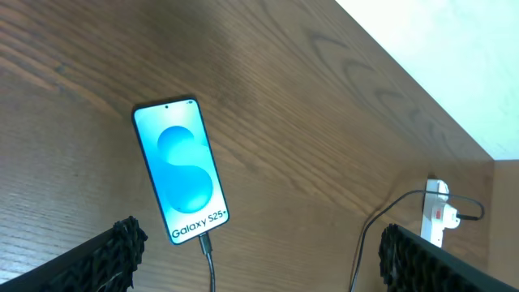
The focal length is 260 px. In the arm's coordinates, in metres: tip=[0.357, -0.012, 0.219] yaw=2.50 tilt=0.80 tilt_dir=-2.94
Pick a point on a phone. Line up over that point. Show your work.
Phone: pixel (168, 122)
Where the gripper would land: (139, 195)
Error right in the image ≈ 0.023 m
Error up in the image ≈ 0.082 m
Image right, in the arm's axes = (cos(yaw), sin(yaw)) = (cos(2.50), sin(2.50)) = (-0.801, 0.598)
Image up, in the arm's axes = (-sin(yaw), cos(yaw)) = (-0.598, -0.801)
Move = error right · image right + error up · image up = 0.023 · (-0.801, 0.598) + 0.082 · (-0.598, -0.801) = (-0.067, -0.052) m
Goal = tip + move = (0.357, -0.012) + (-0.067, -0.052) = (0.290, -0.064) m
Distance to move = √((-0.067)² + (-0.052)²) = 0.085 m
Lined up before moving (within 0.02 m)? 0.085 ≥ 0.02, so no
